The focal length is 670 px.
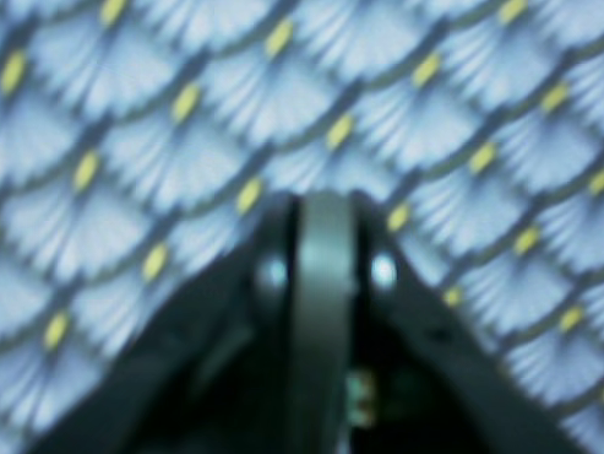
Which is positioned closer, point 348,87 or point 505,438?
point 505,438

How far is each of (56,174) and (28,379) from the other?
4.9cm

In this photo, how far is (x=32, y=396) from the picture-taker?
15.7 cm

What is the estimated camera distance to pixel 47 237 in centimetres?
15.6

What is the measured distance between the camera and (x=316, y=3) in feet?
0.544

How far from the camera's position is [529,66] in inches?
7.00

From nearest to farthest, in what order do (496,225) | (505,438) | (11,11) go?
1. (505,438)
2. (11,11)
3. (496,225)

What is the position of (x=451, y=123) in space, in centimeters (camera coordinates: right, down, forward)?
(3.9, -2.6, 17.4)

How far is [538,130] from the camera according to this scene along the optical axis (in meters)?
0.179

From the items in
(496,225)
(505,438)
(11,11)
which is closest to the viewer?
(505,438)

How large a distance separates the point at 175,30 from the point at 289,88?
3.0 cm

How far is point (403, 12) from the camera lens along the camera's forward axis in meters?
0.170

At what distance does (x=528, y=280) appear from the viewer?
181mm

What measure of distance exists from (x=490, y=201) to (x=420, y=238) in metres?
0.022

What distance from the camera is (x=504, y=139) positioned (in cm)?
17.7

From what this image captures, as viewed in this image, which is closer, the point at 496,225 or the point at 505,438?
the point at 505,438

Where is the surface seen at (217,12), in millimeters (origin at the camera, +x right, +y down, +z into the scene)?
(-20, -50, 161)

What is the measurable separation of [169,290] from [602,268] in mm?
119

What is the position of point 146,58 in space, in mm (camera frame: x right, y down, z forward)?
(-36, -39, 159)

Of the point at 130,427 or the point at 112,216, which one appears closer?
the point at 130,427

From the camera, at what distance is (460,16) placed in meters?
0.174

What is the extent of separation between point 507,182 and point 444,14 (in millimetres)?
46

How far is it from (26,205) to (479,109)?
0.115m
